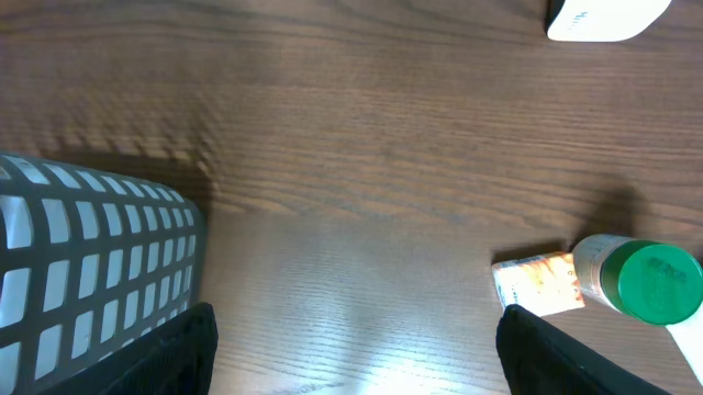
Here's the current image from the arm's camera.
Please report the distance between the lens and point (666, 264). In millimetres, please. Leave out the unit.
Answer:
282
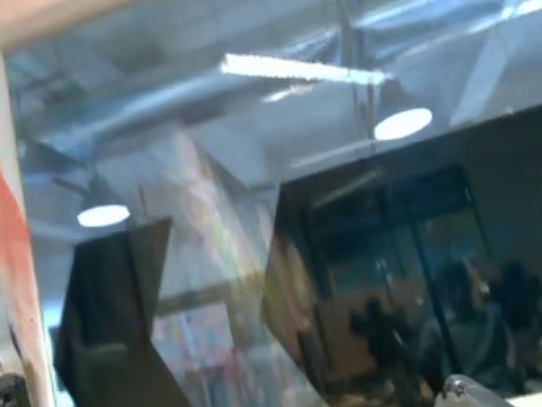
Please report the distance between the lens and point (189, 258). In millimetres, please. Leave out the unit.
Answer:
926
